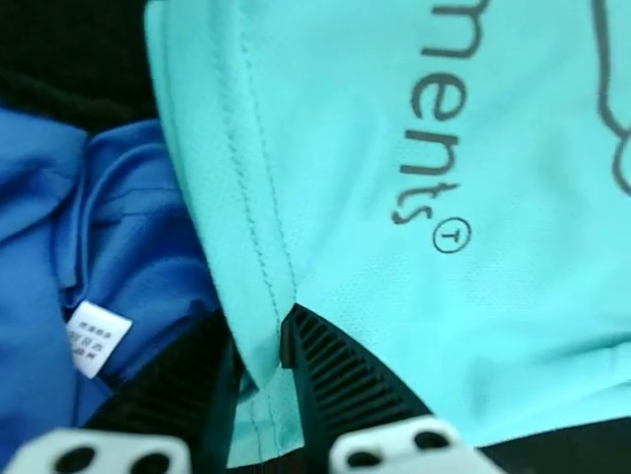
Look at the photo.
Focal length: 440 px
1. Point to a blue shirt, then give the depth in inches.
(x=109, y=218), 5.1 in
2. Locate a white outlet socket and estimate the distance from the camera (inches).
I can't answer that: there isn't a white outlet socket in the photo.
